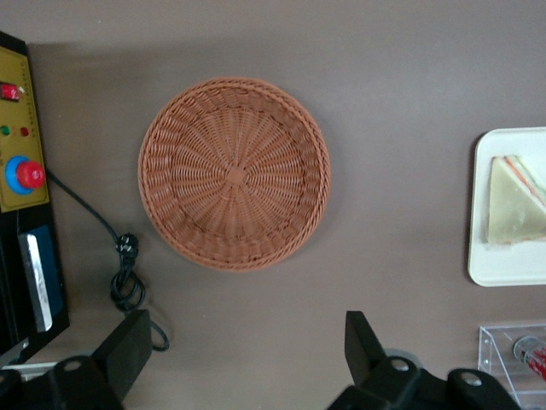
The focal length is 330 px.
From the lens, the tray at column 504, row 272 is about 22 inches away.
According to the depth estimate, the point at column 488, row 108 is 21 inches from the camera.
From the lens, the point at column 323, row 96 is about 21 inches away.
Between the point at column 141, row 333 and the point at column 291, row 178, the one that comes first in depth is the point at column 141, row 333.
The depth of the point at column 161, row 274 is 23 inches.
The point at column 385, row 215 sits 22 inches from the camera.
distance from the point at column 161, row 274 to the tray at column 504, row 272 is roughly 24 inches
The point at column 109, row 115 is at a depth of 21 inches.
